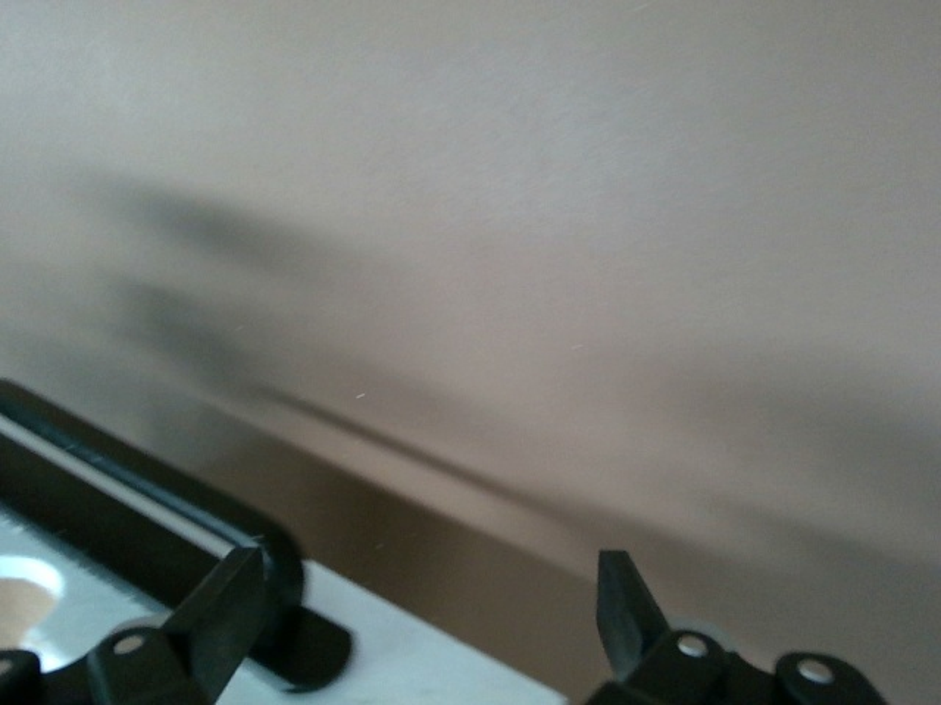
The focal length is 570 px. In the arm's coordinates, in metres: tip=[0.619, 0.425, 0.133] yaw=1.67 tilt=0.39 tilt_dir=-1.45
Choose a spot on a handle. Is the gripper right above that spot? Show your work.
Handle: pixel (149, 501)
Where the gripper would land: (551, 441)
Gap right in the picture ≈ -0.107 m
Gap up in the picture ≈ 0.006 m (as if seen from straight overhead; perspective puts the point's pixel below the landing spot)
Picture right, in the arm's axes = (cos(yaw), sin(yaw)) = (cos(1.67), sin(1.67)) = (-0.099, 0.995)
Picture up, in the arm's axes = (-sin(yaw), cos(yaw)) = (-0.995, -0.099)
Move = gap right × picture right + gap up × picture up = -0.107 × (-0.099, 0.995) + 0.006 × (-0.995, -0.099) = (0.005, -0.107) m
Target = tip + move = (0.619, 0.425) + (0.005, -0.107) = (0.624, 0.318) m
Length of the move = √(0.005² + (-0.107)²) = 0.107 m
Lined up (within 0.02 m)? 0.107 ≥ 0.02, so no
